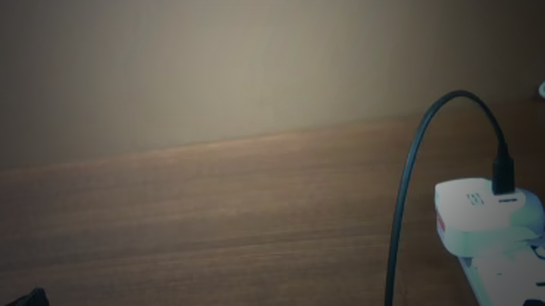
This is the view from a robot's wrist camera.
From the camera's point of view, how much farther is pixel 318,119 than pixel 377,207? 17.9 centimeters
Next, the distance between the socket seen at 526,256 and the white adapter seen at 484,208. 4.1 centimeters
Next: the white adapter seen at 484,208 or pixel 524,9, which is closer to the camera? the white adapter seen at 484,208
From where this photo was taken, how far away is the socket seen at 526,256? 32.2 centimeters
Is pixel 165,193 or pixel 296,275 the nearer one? pixel 296,275
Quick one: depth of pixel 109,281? 41.5 centimeters
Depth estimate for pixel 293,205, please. 47.5 centimeters
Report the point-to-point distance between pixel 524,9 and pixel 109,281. 53.9 centimeters
